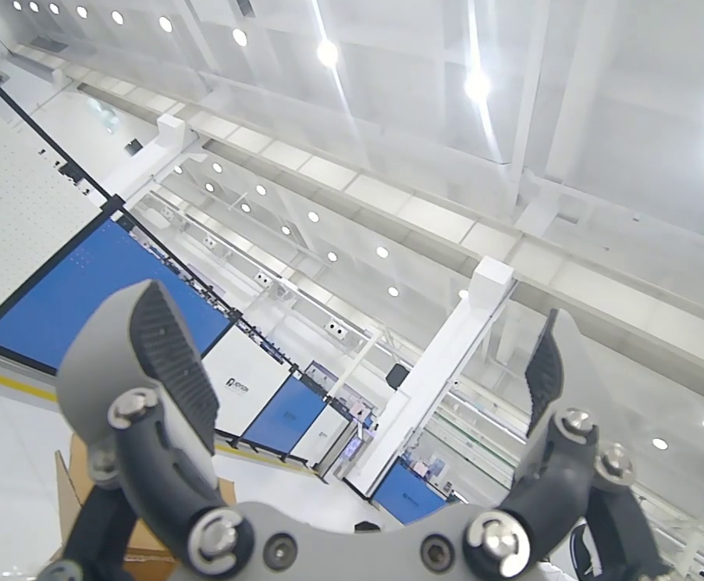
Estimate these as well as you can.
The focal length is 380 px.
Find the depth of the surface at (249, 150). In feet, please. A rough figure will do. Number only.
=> 39
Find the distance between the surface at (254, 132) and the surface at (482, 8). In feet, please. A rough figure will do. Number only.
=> 26
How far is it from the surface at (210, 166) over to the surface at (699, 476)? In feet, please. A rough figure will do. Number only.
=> 59
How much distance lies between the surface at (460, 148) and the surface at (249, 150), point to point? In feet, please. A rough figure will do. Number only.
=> 22
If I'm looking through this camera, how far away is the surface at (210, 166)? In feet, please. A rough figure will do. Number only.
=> 45
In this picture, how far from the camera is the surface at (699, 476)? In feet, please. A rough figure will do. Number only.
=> 30
